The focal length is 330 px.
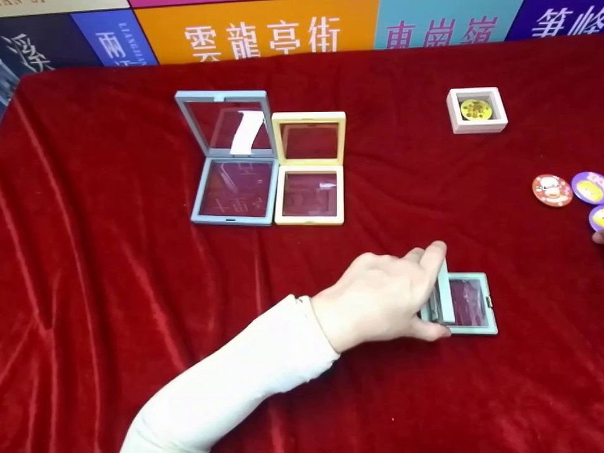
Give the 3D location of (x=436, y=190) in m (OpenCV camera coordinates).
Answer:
(0.182, -0.048, 0.446)

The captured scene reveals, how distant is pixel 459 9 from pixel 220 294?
1.877 ft

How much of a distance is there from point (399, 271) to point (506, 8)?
0.51m

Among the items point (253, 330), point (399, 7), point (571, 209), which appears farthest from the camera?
point (399, 7)

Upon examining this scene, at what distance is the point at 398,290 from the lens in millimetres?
289

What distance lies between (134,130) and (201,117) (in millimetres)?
109

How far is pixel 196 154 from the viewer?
19.72 inches

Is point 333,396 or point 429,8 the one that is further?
point 429,8

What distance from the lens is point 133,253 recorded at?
0.44 m

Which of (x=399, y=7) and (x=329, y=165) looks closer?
(x=329, y=165)

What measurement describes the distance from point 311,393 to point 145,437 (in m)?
0.16

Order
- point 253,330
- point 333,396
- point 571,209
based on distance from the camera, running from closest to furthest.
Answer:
point 253,330 → point 333,396 → point 571,209

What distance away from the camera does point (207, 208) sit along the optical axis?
1.482 feet

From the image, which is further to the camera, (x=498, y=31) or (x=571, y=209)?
(x=498, y=31)

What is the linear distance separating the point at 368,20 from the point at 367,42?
0.04 m

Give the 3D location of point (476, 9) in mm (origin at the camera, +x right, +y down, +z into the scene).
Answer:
(279, -348, 535)

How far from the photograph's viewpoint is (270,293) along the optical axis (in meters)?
0.40

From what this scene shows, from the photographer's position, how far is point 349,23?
0.55m

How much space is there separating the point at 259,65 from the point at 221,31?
8.2cm

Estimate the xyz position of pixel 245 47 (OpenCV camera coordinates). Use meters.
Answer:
(-0.099, -0.314, 0.588)

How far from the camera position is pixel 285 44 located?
58.3 cm

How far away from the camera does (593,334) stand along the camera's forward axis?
1.179 feet

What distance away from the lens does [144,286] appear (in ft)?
1.37
